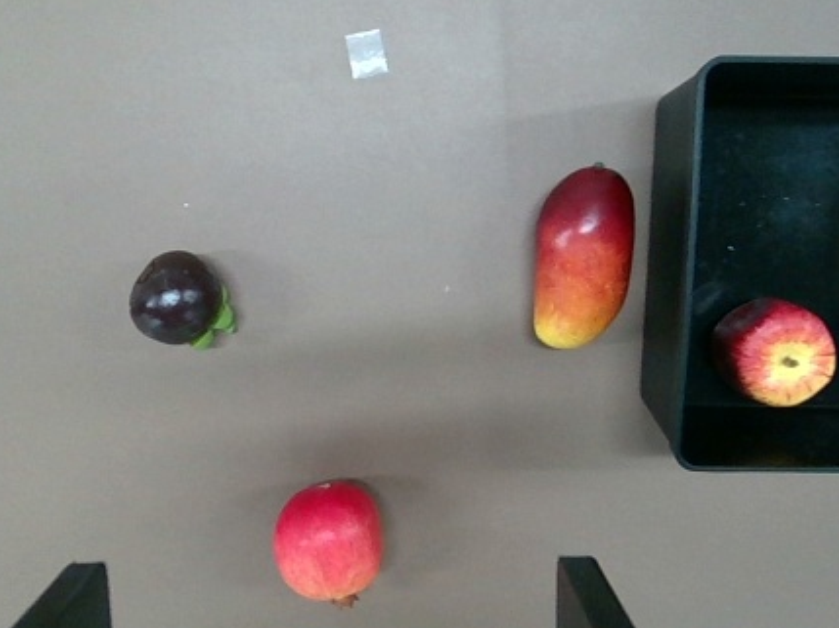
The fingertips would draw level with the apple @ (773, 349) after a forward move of 305 millimetres.
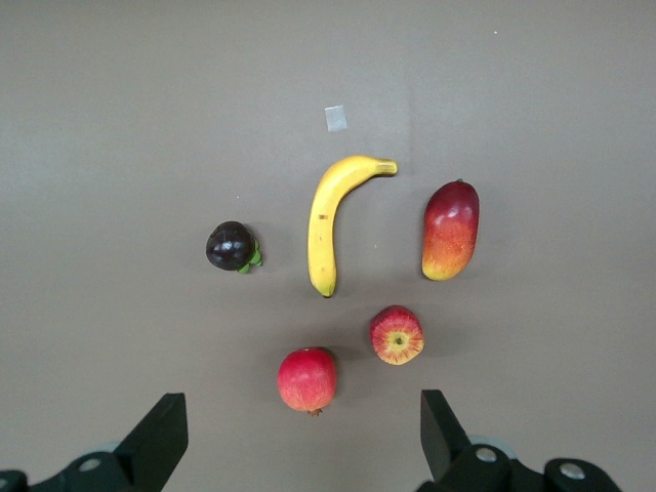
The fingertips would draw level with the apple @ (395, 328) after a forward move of 308 millimetres.
